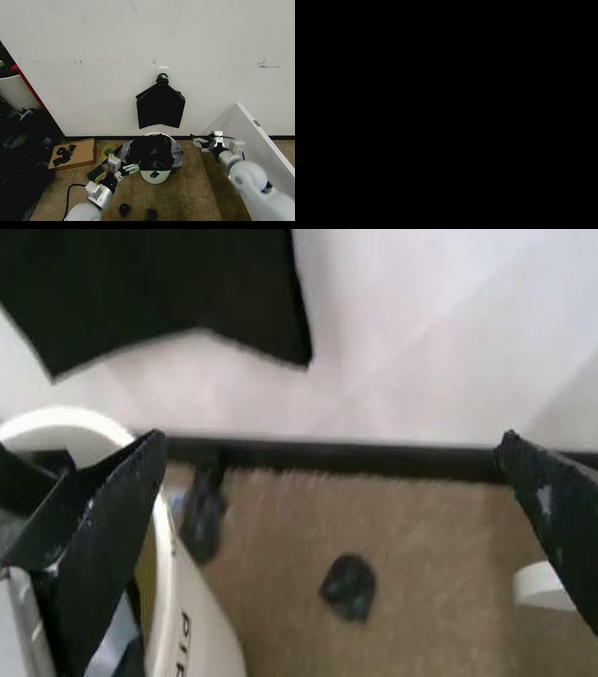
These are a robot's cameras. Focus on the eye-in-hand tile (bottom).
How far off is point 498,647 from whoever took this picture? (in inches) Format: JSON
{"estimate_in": 16.8}
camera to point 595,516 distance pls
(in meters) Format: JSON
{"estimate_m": 0.087}
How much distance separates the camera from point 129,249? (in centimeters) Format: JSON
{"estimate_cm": 31.9}
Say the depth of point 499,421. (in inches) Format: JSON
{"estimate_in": 16.4}
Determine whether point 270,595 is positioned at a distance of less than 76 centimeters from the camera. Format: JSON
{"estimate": true}
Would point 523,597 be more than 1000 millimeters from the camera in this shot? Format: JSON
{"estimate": false}
